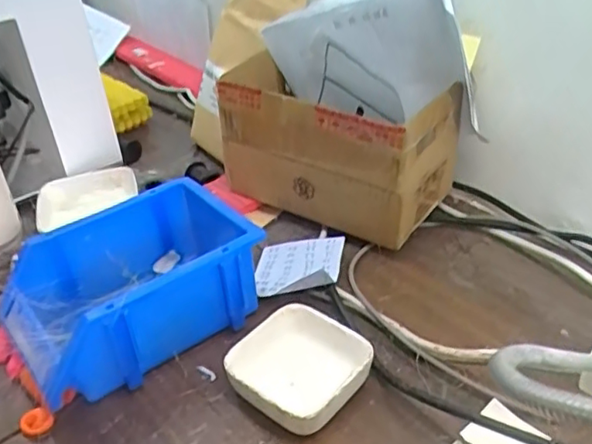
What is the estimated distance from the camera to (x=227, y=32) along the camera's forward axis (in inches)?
28.38

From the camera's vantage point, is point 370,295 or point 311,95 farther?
point 311,95

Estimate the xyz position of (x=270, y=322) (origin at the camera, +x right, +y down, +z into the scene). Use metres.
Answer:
(-0.019, 0.075, 0.455)

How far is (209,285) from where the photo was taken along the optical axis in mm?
445

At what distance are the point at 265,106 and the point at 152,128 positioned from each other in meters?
0.32

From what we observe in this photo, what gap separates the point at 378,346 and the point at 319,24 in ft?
0.96

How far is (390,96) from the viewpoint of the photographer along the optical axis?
0.53 m

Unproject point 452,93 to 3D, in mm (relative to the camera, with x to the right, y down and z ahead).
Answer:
(136, -112, 529)

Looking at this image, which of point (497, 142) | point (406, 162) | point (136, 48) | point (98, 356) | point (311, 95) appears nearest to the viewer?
point (98, 356)

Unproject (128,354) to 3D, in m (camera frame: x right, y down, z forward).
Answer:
(-0.114, 0.090, 0.414)

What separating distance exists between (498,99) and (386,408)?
0.30 meters

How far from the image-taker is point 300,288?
20.02 inches

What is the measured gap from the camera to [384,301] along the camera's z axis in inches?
20.03

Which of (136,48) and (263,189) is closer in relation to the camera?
(263,189)

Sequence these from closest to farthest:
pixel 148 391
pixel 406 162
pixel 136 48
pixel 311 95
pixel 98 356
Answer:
pixel 98 356 → pixel 148 391 → pixel 406 162 → pixel 311 95 → pixel 136 48

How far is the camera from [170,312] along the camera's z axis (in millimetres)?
437

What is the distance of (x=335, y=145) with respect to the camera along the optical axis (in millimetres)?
518

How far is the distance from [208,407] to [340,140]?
23.9 cm

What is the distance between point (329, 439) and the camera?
15.99 inches

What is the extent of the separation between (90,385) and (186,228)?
0.15 meters

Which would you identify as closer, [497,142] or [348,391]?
[348,391]

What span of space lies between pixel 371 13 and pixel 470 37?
0.282 ft

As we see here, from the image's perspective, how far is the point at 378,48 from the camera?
539 millimetres
